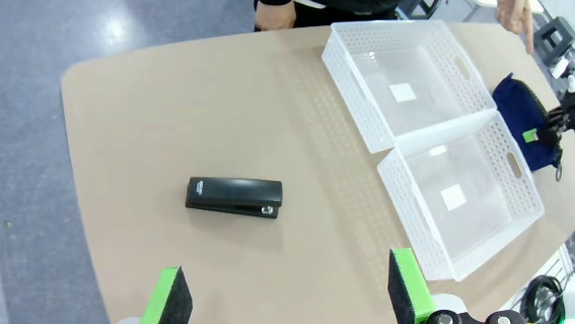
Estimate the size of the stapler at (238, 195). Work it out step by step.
True size ~ 11.3 cm
Opposite edges: (187, 190), (282, 200)
Apparent size = sqrt((282 - 187)**2 + (200 - 190)**2) = 96 px
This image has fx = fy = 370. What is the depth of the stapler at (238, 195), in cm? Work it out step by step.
Distance = focal length * true size / apparent size = 370 * 11.3 / 96 = 43.6 cm
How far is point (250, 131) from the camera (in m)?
0.52
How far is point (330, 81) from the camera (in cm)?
59.7
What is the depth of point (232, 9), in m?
1.85
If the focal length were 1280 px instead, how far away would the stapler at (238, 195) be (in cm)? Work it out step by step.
Distance = focal length * true size / apparent size = 1280 * 11.3 / 96 = 150.7 cm
